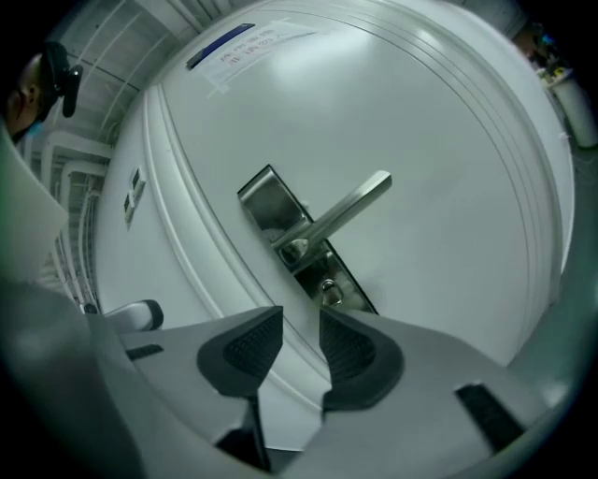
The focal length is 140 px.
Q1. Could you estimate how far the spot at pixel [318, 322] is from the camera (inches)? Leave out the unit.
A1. 8.0

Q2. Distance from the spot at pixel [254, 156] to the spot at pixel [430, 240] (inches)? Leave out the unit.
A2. 11.7

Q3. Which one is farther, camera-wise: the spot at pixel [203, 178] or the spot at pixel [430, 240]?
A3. spot at pixel [203, 178]

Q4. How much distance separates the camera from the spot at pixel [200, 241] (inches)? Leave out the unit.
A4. 8.8

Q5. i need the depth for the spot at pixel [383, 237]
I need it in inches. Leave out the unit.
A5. 6.9

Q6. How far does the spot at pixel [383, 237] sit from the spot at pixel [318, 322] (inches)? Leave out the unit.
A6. 6.3

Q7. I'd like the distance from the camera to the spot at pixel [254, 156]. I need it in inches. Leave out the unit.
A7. 8.0

